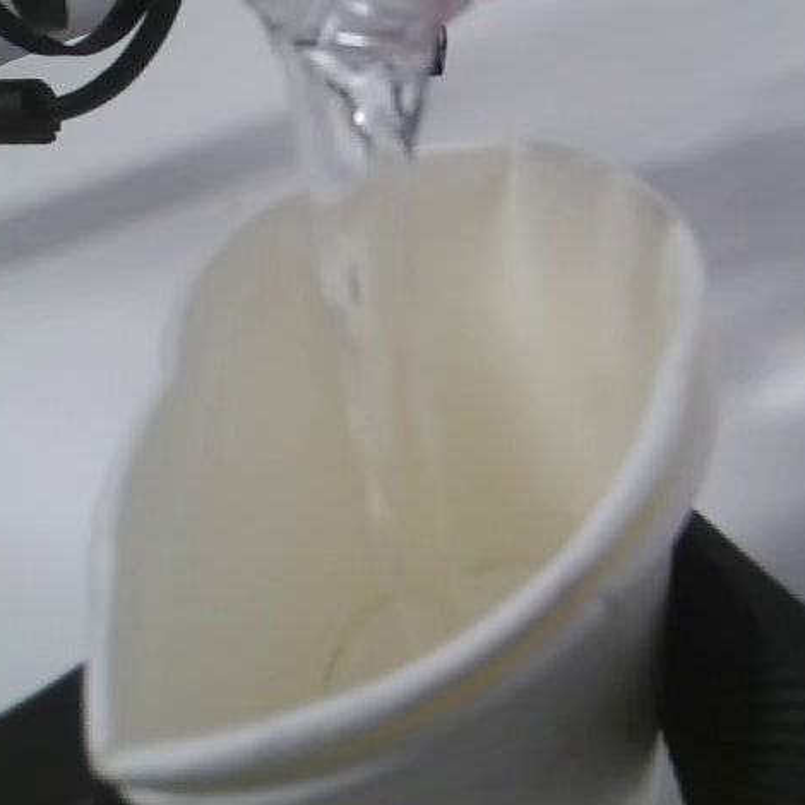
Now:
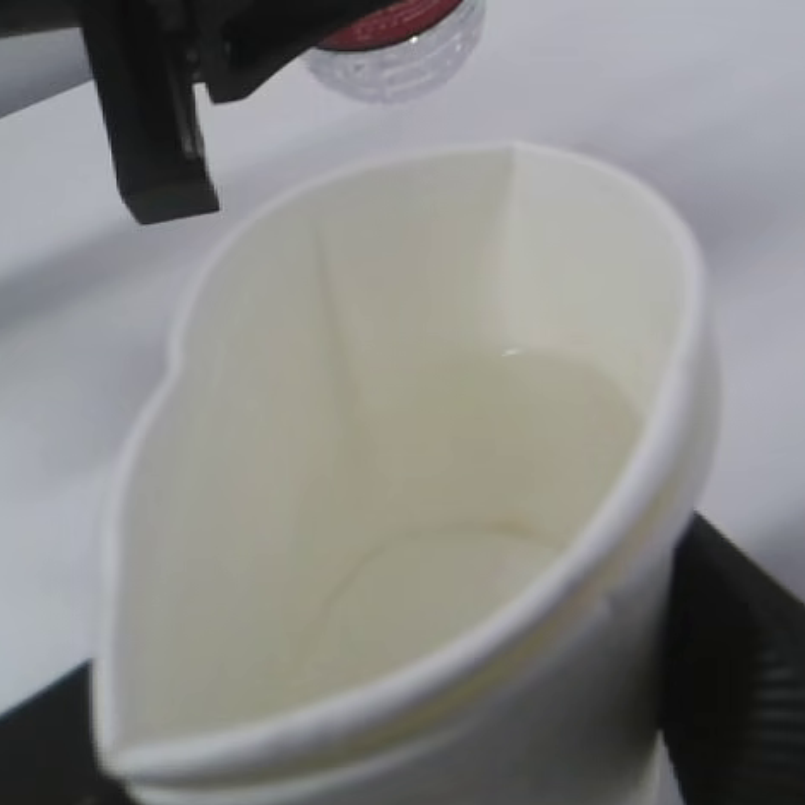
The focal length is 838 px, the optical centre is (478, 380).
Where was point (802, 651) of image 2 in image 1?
on the gripper
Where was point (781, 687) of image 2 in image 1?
on the gripper
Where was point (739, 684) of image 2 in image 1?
on the gripper
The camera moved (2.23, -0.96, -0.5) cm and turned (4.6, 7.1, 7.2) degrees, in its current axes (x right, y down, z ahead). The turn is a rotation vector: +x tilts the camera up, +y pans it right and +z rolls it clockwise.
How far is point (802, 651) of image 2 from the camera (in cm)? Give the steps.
In image 1: it moves with the camera, so can't triangulate
Depth ≈ 8.0 cm
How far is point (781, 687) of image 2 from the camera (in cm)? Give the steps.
In image 1: it moves with the camera, so can't triangulate
Depth ≈ 7.9 cm
